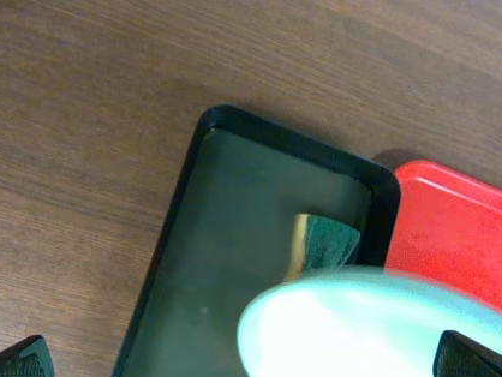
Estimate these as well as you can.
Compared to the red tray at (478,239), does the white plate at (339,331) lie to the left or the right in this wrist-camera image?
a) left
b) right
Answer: a
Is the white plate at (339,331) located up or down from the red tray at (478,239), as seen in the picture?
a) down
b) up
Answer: a
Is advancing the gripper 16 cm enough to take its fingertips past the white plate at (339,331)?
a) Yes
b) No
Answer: a
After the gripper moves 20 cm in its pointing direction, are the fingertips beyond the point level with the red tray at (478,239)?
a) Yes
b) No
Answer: b
